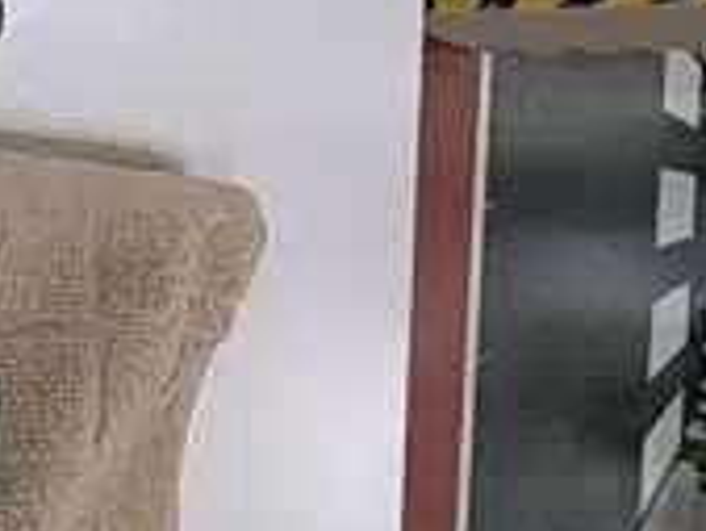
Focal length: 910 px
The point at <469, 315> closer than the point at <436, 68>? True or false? False
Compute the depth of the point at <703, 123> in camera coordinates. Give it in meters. About 8.22 m
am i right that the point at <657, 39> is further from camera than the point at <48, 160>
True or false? True
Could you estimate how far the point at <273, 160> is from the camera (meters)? About 0.31 m
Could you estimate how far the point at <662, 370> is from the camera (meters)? About 6.90 m
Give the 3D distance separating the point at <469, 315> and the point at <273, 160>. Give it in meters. About 2.78 m
